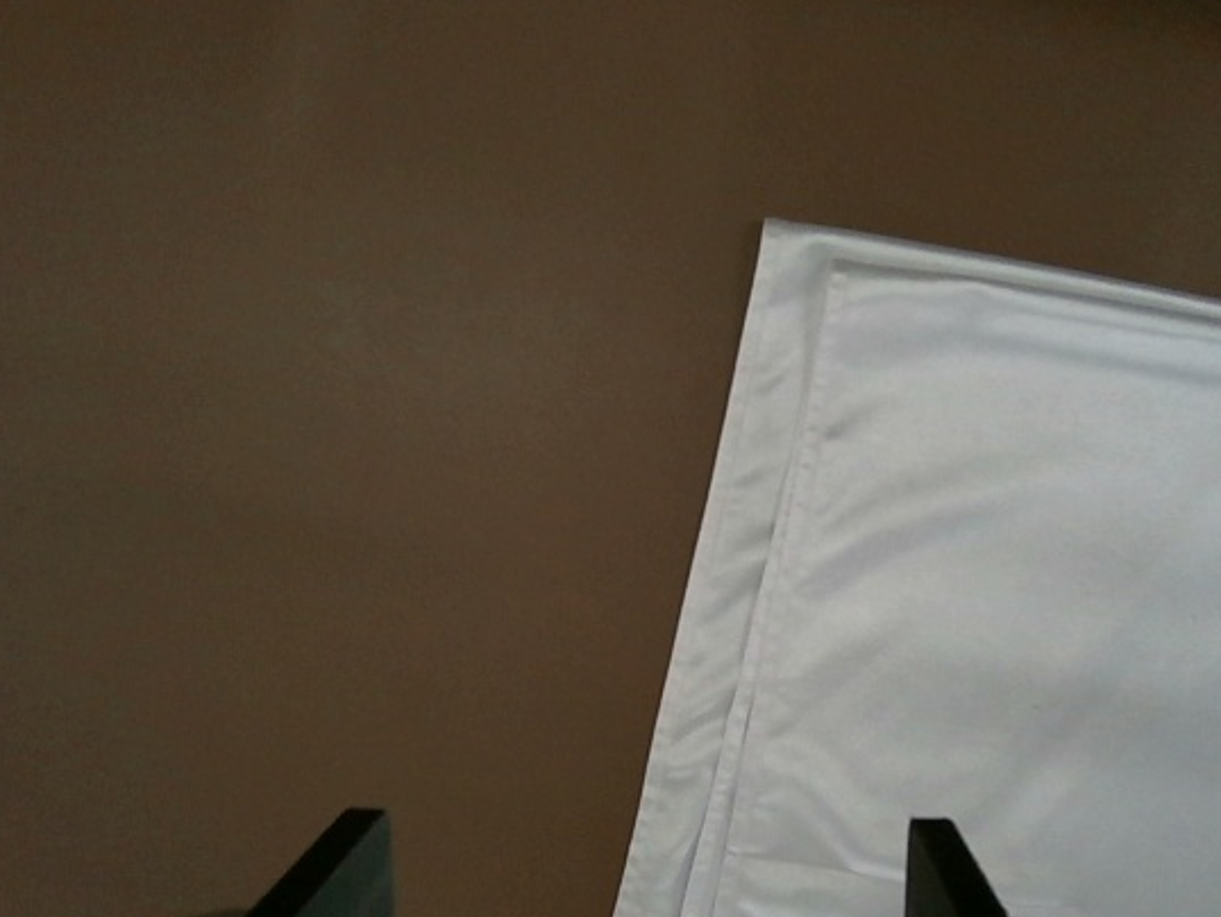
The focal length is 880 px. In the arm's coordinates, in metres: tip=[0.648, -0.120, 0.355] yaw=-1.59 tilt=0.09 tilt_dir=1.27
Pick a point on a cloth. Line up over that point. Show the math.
Cloth: pixel (1063, 609)
Spot straight below the gripper: (740, 591)
Error right in the picture ≈ 0.185 m
Error up in the picture ≈ -0.011 m
Picture right, in the arm's axes = (cos(yaw), sin(yaw)) = (cos(-1.59), sin(-1.59)) = (-0.019, -1.000)
Picture up, in the arm's axes = (-sin(yaw), cos(yaw)) = (1.000, -0.019)
Move = error right × picture right + error up × picture up = 0.185 × (-0.019, -1.000) + (-0.011) × (1.000, -0.019) = (-0.015, -0.185) m
Goal = tip + move = (0.648, -0.120) + (-0.015, -0.185) = (0.633, -0.305) m
Length of the move = √((-0.015)² + (-0.185)²) = 0.186 m
Lined up before moving (within 0.02 m)? 0.186 ≥ 0.02, so no
